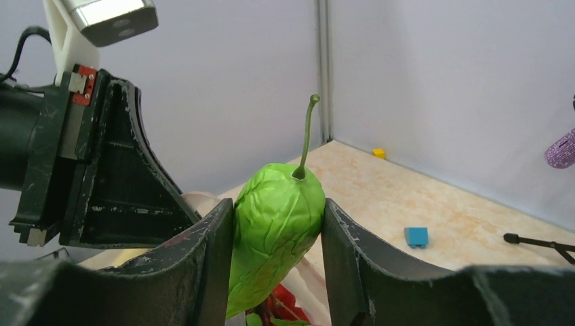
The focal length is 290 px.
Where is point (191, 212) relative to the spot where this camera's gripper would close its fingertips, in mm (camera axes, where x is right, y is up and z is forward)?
(-61, -12, 48)

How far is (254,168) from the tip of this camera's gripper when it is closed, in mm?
677

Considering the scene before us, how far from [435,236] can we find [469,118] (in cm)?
25.6

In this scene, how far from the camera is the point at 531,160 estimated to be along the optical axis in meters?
0.537

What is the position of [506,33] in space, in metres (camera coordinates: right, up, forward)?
(0.372, 0.224, 0.494)

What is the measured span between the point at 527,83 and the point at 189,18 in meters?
0.632

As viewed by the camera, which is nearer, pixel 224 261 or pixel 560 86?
pixel 224 261

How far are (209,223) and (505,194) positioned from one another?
0.681 meters

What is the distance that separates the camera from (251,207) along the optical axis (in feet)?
0.410

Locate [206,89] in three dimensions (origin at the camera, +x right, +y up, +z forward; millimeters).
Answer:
(-182, 167, 655)

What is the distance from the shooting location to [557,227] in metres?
0.512

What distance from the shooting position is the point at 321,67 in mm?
829

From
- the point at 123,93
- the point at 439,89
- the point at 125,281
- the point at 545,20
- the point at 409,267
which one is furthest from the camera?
the point at 439,89

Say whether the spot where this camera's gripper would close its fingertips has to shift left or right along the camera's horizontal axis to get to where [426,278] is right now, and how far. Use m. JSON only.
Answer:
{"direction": "right", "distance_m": 0.024}

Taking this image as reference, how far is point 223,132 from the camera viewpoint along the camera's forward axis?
2.364 feet

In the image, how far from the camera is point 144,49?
0.551 metres

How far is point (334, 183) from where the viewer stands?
0.695 meters

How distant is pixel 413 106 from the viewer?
68.1 cm

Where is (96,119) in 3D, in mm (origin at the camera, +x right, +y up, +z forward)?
(-102, 24, 155)

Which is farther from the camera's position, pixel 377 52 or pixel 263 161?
pixel 263 161

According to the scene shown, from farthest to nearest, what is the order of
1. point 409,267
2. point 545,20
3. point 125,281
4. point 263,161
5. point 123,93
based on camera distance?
point 263,161
point 545,20
point 123,93
point 409,267
point 125,281

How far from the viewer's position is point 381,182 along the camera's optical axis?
0.682 meters

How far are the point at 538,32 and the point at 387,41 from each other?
0.277 m

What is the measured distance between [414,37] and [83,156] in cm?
65.2

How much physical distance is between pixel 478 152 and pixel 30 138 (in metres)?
0.699

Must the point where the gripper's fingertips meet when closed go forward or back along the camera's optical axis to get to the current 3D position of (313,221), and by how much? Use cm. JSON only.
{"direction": "back", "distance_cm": 2.4}
